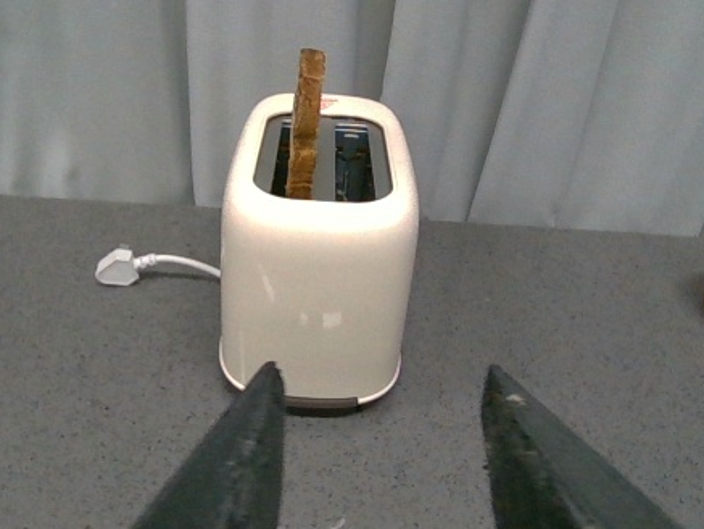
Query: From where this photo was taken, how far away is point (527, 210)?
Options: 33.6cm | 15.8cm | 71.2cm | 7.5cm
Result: 71.2cm
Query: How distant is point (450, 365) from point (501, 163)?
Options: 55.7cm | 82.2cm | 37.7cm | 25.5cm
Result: 25.5cm
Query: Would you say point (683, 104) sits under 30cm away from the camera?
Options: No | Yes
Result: No
